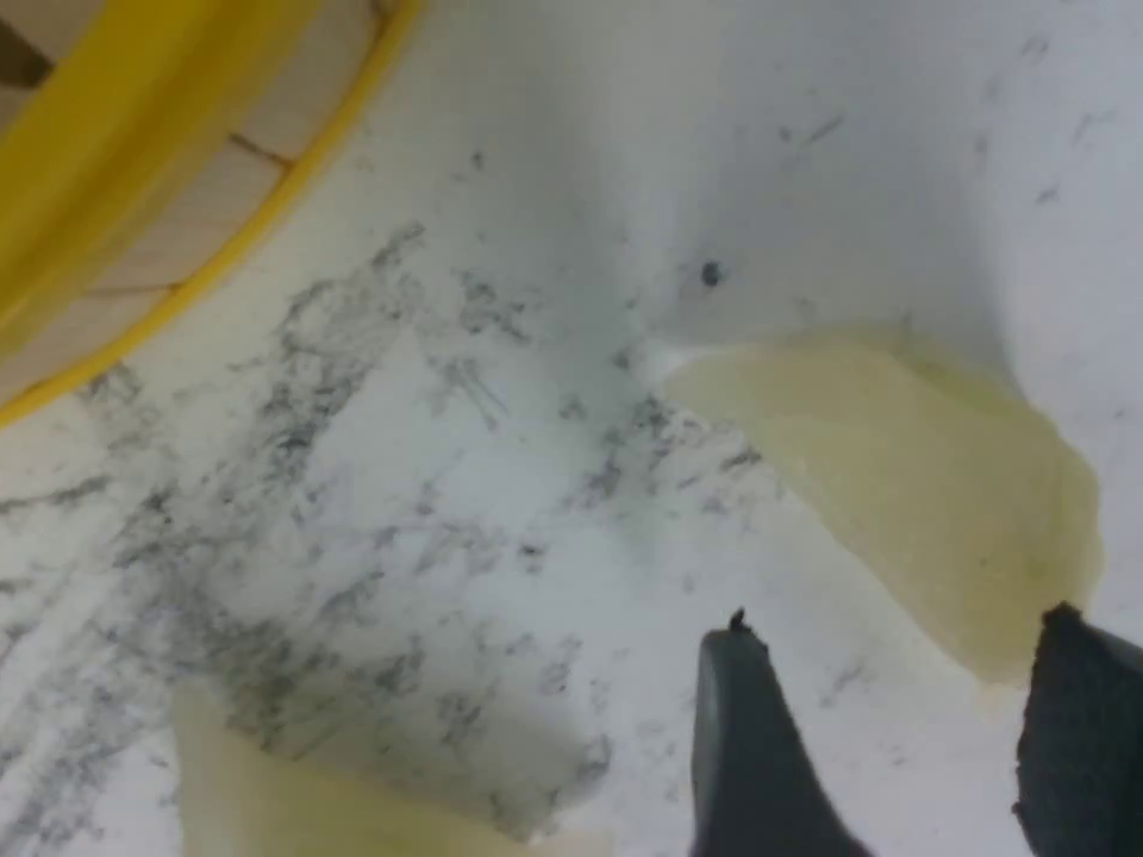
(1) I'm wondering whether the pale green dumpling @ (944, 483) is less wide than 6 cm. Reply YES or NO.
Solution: YES
